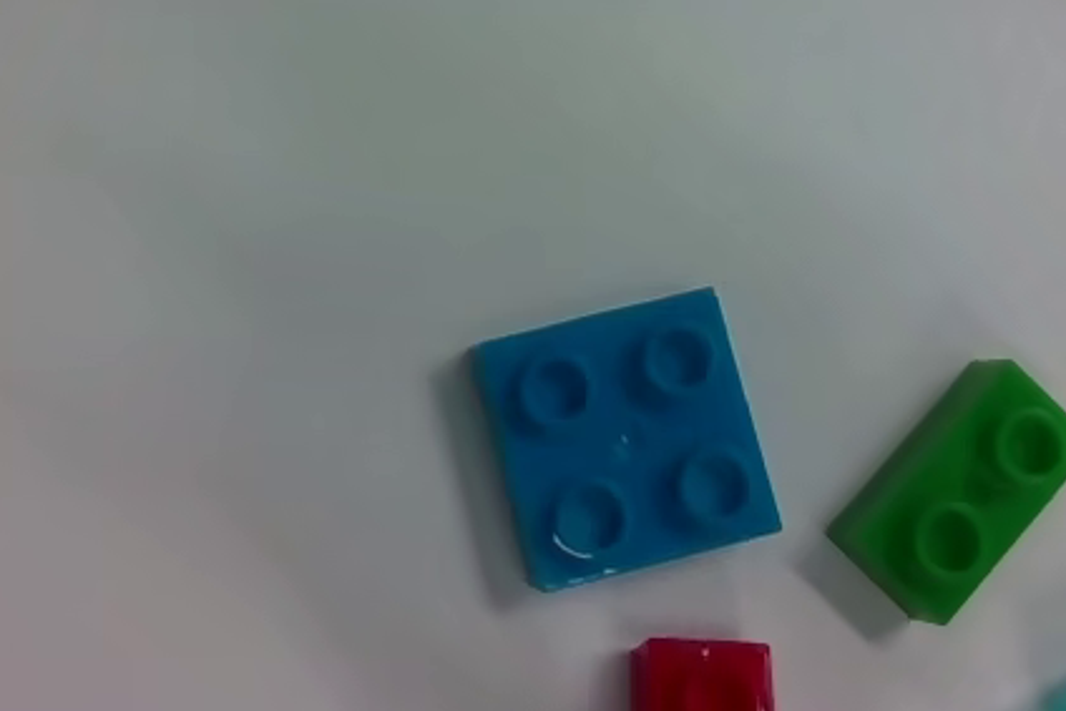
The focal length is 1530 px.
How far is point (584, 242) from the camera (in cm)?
20.0
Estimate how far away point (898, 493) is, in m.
0.191
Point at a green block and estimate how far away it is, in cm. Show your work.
Position in the image: (959, 488)
Opposite edges: (881, 584), (1044, 393)
Span in pixels = sqrt((1044 - 881)^2 + (584 - 393)^2) = 251 px
Actual span ≈ 3.2 cm
Depth = focal length * actual span / span in pixels = 1530 * 3.2 / 251 = 19.5 cm
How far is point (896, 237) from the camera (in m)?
0.204
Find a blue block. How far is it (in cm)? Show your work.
Position in the image: (627, 440)
Opposite edges: (588, 315), (658, 567)
Span in pixels = sqrt((658 - 588)^2 + (567 - 315)^2) = 262 px
Actual span ≈ 3.1 cm
Depth = focal length * actual span / span in pixels = 1530 * 3.1 / 262 = 18.1 cm
